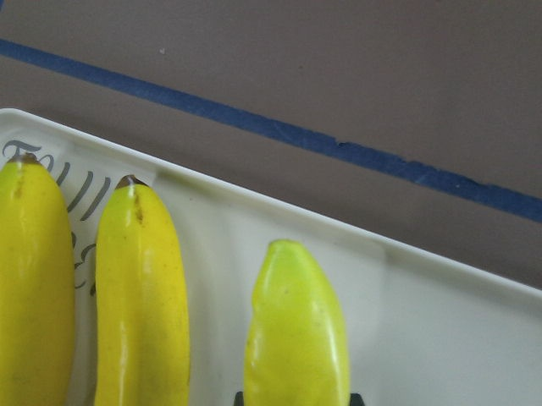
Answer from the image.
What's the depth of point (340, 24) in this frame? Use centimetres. ~19.4 cm.
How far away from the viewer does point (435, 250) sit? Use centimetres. ~17.5 cm.
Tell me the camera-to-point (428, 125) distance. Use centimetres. ~18.0 cm.
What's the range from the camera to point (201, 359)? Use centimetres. ~19.8 cm.
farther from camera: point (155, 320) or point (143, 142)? Point (143, 142).
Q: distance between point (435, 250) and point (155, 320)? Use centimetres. ~12.8 cm.
